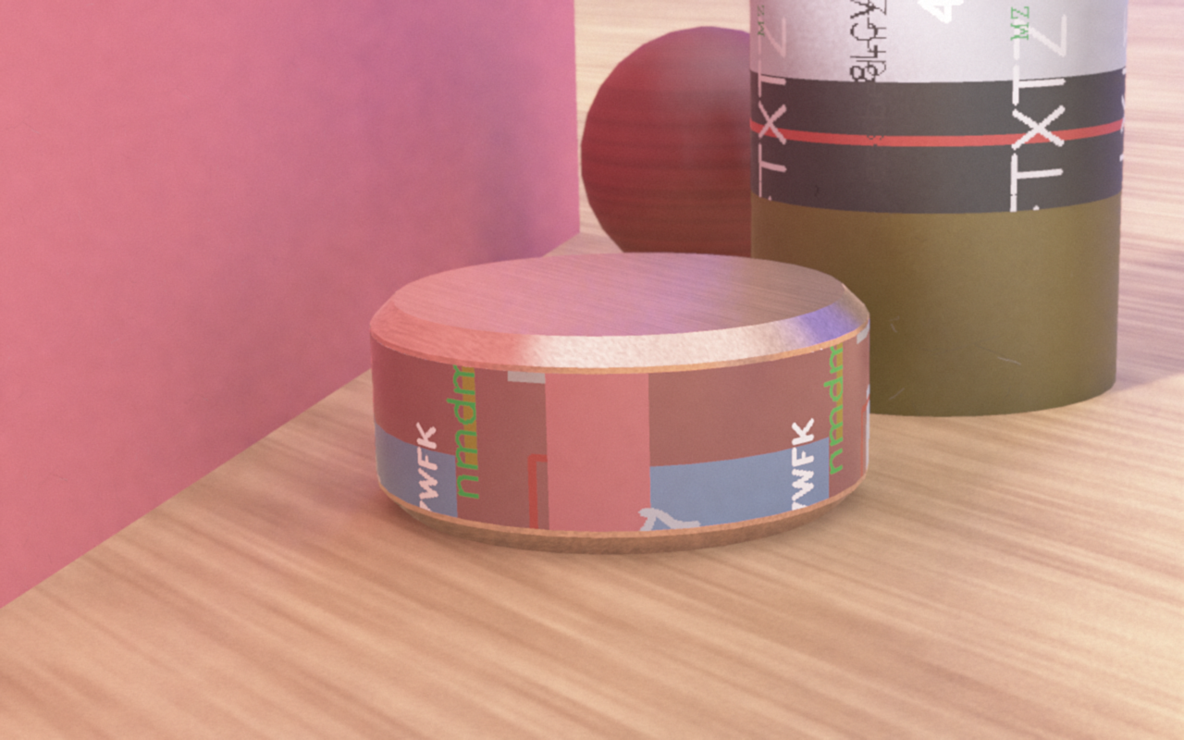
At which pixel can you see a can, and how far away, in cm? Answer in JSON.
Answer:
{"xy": [621, 400], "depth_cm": 32.7}

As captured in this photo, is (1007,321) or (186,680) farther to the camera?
(1007,321)

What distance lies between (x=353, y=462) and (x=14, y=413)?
8.6 cm

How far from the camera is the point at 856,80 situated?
1.344ft

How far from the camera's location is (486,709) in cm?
27.4

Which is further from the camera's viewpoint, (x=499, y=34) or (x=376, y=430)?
(x=499, y=34)

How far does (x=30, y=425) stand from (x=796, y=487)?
119mm

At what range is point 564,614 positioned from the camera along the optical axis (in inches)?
12.19

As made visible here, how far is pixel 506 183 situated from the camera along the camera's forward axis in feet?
1.88

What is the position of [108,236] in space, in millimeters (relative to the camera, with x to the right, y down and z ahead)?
(-79, -22, 349)

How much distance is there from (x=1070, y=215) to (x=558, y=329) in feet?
0.42

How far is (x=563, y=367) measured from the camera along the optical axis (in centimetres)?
32.7

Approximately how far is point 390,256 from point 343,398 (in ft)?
0.16

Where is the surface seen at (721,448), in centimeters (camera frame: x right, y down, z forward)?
(2.0, 1.2, 33.2)

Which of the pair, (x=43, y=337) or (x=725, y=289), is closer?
(x=43, y=337)

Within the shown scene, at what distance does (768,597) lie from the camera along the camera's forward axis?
0.32 m

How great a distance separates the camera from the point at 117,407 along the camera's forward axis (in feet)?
1.16

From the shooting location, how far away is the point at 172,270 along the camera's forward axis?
0.37 meters
